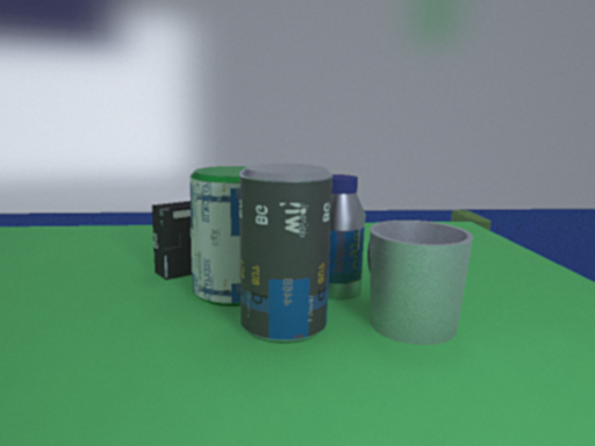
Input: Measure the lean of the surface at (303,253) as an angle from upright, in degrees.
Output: About 0 deg.
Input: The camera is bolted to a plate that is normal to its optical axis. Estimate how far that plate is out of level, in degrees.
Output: About 76 deg.
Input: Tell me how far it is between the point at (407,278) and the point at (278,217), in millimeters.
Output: About 100 millimeters.
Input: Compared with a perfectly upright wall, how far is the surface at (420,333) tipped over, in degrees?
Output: About 3 deg.
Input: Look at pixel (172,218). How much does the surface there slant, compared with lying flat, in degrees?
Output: About 90 deg.
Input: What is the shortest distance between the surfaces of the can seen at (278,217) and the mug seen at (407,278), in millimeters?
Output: About 30 millimeters.
